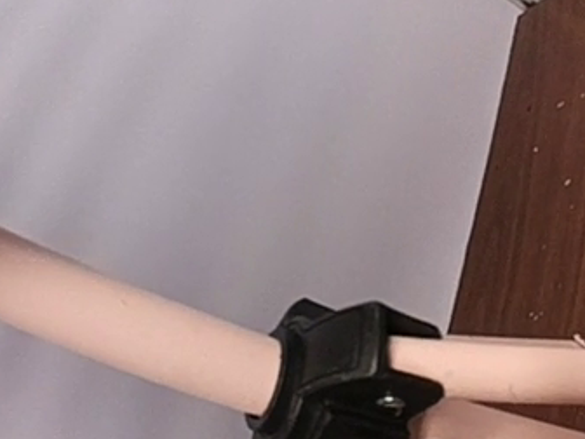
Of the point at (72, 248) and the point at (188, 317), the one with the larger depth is the point at (72, 248).
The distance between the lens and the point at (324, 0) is 68.8 centimeters.
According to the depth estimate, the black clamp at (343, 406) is 12.8 centimeters from the camera.
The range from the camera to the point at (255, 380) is 13.1 centimeters.
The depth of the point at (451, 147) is 69.7 centimeters.
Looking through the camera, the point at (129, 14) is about 61.5 centimeters away.
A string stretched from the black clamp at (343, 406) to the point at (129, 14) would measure 59.0 centimeters.
